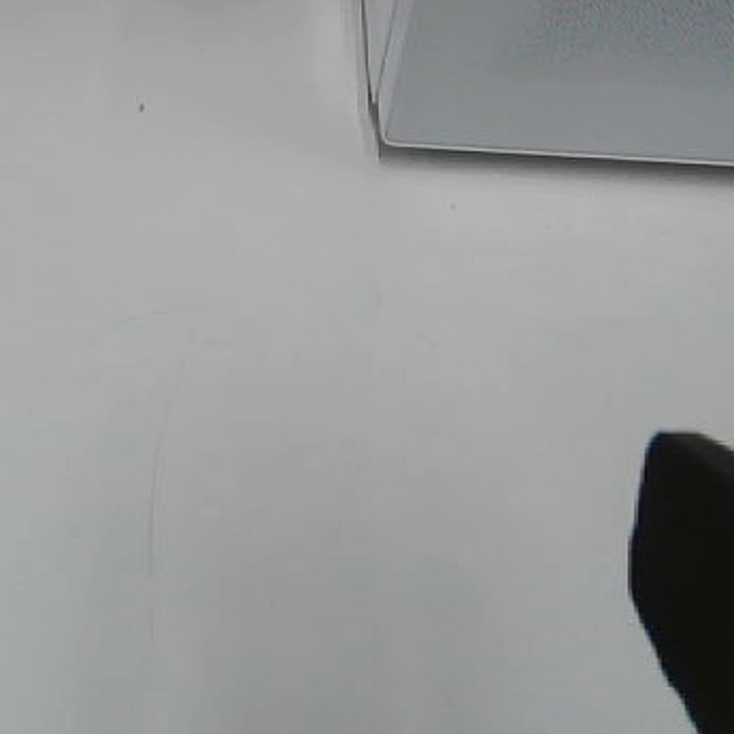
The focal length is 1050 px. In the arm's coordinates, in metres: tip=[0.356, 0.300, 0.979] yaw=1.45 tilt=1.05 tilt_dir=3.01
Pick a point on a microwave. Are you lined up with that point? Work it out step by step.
Microwave: at (641, 7)
Spot straight below the gripper: below the picture
Offset right in the picture ≈ 0.186 m
Offset up in the picture ≈ 0.348 m
Picture right, in the arm's axes = (cos(yaw), sin(yaw)) = (cos(1.45), sin(1.45)) = (0.121, 0.993)
Picture up, in the arm's axes = (-sin(yaw), cos(yaw)) = (-0.993, 0.121)
Move = offset right · picture right + offset up · picture up = 0.186 · (0.121, 0.993) + 0.348 · (-0.993, 0.121) = (-0.323, 0.227) m
Goal = tip + move = (0.356, 0.300) + (-0.323, 0.227) = (0.033, 0.527) m
Length of the move = √((-0.323)² + 0.227²) = 0.395 m
Lined up (within 0.02 m)? 0.395 ≥ 0.02, so no
